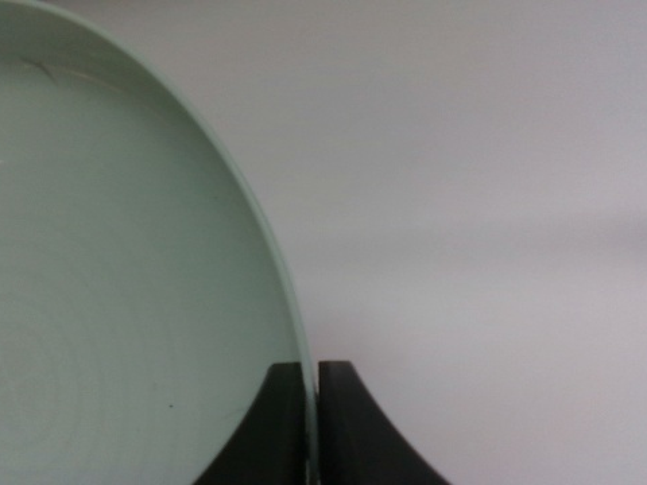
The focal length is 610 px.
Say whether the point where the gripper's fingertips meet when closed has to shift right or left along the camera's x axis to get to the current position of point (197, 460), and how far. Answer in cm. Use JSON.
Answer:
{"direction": "left", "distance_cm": 2.7}

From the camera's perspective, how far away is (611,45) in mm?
347

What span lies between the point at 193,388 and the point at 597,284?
24.9cm

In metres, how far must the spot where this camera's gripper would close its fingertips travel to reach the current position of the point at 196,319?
0.035

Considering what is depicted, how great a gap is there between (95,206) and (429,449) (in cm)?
23.1

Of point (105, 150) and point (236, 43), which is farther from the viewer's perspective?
point (236, 43)

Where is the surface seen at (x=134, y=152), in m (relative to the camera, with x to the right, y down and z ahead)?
(-0.043, -0.020, 0.136)

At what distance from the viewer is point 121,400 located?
13.4 centimetres

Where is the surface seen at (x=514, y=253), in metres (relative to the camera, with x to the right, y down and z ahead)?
(0.100, 0.006, 0.327)

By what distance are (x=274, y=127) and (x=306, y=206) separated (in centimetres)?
5.5

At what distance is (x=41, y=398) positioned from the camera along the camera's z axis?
138 mm

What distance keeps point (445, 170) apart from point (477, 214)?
0.100 feet

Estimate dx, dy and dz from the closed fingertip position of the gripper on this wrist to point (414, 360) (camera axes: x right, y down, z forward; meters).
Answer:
(0.047, 0.029, 0.203)

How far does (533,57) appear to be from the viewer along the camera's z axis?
0.352 meters

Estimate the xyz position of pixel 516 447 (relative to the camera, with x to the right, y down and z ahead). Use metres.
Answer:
(0.094, 0.100, 0.303)

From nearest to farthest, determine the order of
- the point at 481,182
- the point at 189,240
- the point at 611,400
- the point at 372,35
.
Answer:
1. the point at 189,240
2. the point at 611,400
3. the point at 481,182
4. the point at 372,35

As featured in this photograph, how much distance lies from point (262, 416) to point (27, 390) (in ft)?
0.251

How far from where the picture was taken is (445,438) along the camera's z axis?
0.309 metres

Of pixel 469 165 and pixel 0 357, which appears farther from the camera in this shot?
pixel 469 165

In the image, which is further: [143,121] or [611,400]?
[611,400]

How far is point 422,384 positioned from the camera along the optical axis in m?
0.318

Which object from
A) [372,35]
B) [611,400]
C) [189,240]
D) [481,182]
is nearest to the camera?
[189,240]

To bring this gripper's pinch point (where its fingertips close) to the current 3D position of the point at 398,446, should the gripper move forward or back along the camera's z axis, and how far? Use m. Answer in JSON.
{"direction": "back", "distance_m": 0.035}

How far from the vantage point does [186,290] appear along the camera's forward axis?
133 millimetres

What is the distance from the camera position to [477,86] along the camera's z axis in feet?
1.154

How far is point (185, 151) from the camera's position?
13.4 centimetres

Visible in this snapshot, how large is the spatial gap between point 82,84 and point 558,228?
10.24 inches
